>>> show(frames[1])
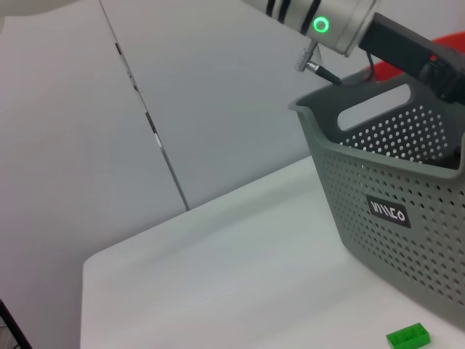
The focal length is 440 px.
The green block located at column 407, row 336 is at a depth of thirty-eight centimetres.
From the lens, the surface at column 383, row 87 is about fifty-seven centimetres away.
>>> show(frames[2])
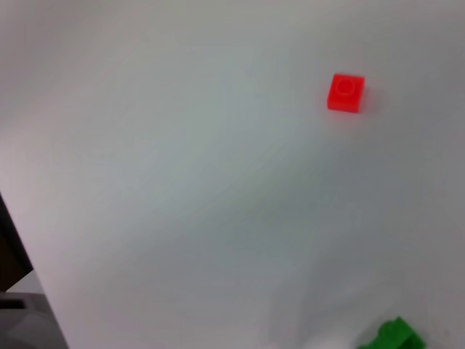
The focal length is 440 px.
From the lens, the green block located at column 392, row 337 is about nineteen centimetres away.
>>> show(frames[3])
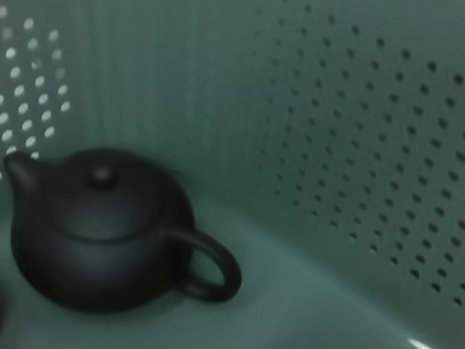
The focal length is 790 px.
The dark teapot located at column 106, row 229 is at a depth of thirty-four centimetres.
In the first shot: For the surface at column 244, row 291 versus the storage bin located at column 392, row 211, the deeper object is the surface at column 244, row 291.
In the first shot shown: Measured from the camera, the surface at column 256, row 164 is ninety-five centimetres away.
